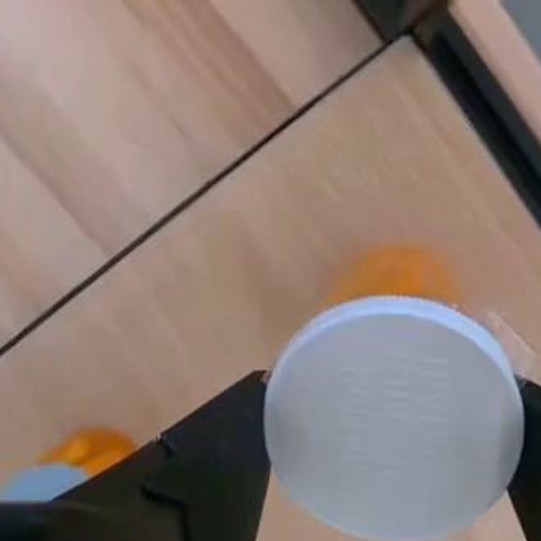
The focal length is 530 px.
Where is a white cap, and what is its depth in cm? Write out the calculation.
Location: (390, 436)
Endpoints: (320, 314), (469, 525)
Size in pixels = √((469 - 320)² + (525 - 314)²) = 258 px
Actual size ≈ 4.6 cm
Distance = focal length · actual size / size in pixels = 530 · 4.6 / 258 = 9.4 cm
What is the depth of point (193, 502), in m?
0.061
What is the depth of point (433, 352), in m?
0.088
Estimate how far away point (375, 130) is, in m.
0.157
